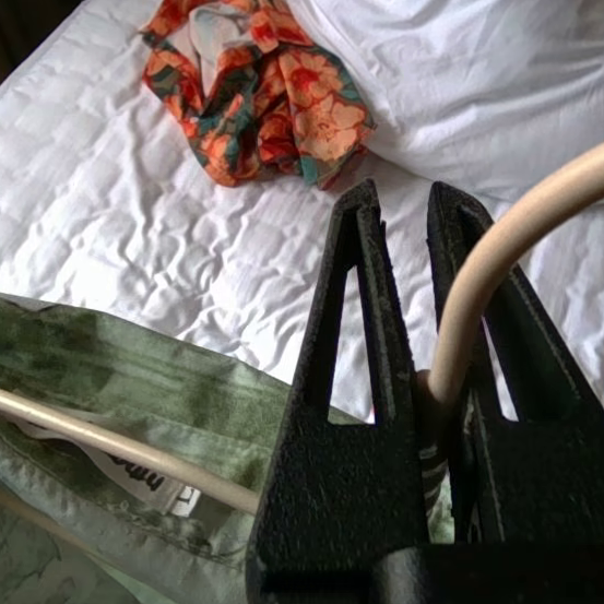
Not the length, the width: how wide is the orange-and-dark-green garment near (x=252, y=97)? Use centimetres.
roughly 23.5cm
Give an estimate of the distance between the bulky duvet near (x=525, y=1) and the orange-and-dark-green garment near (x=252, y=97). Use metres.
0.372m or so.
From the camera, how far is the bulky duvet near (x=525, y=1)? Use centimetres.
About 86.0cm from the camera.
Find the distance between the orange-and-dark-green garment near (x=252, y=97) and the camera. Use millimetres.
The camera is 950mm from the orange-and-dark-green garment near (x=252, y=97).
